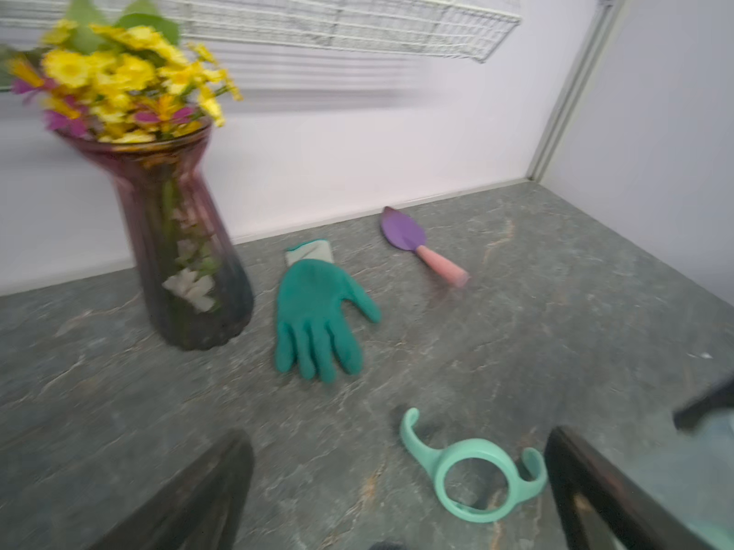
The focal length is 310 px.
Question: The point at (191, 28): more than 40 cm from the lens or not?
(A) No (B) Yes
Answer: A

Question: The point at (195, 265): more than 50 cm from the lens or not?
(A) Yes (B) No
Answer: B

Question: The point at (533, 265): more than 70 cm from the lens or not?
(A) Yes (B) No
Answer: B

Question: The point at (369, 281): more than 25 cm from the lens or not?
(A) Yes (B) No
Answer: A

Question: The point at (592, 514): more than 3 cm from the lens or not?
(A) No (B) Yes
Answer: B

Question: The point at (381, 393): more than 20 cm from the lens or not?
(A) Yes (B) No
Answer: A

